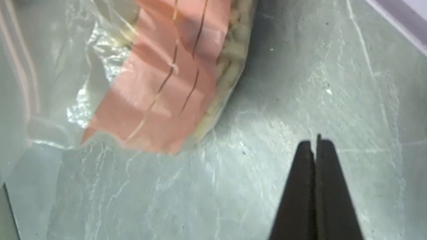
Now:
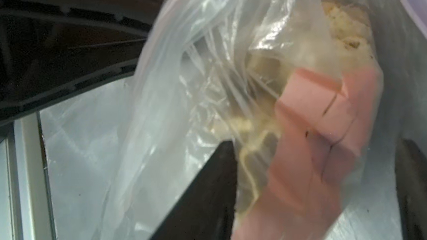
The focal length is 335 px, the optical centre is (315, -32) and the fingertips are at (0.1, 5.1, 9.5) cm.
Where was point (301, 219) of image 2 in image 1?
[173, 80]
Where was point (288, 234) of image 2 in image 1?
[162, 96]
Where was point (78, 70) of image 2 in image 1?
out of view
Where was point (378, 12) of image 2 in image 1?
out of view
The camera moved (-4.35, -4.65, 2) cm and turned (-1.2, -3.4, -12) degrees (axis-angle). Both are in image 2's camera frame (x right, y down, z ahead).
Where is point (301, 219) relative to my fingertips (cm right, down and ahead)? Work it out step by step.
In image 1: (173, 80)
Lens distortion: small
With the camera's turn undone = (173, 80) rotated by (1.2, 3.4, 12) degrees = (178, 41)
Shift in y = 41 - 219 = -178 px
Pixels from centre = 41 - (-32) = 73 px
Depth = (focal length * move down - pixels from centre * move ahead) / shift = (335 * (-4.65) - 73 * 2) / (-178) = (-1557.75 - 146) / (-178) = -1703.75 / (-178) = 9.6 cm
Right of the camera: about -0.4 cm
Down from the camera: about 6.7 cm
Offset = (right, down, depth) - fingertips = (-0.4, 6.7, 9.6) - (0.1, 5.1, 9.5) = (-0.5, 1.6, 0.1) cm
Between the fingers? maybe
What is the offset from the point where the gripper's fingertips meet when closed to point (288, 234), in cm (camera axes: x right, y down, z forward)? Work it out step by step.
In image 1: (162, 96)
Lens distortion: small
With the camera's turn undone = (162, 96) rotated by (1.2, 3.4, 12) degrees = (165, 53)
Shift in y = 53 - 234 = -181 px
Pixels from centre = 53 - (-32) = 85 px
Depth = (focal length * move down - pixels from centre * move ahead) / shift = (335 * (-4.65) - 85 * 2) / (-181) = (-1557.75 - 170) / (-181) = -1727.75 / (-181) = 9.5 cm
Right of the camera: about -0.8 cm
Down from the camera: about 7.1 cm
Offset = (right, down, depth) - fingertips = (-0.8, 7.1, 9.5) - (0.1, 5.1, 9.5) = (-0.9, 2.0, 0.0) cm
Between the fingers? no
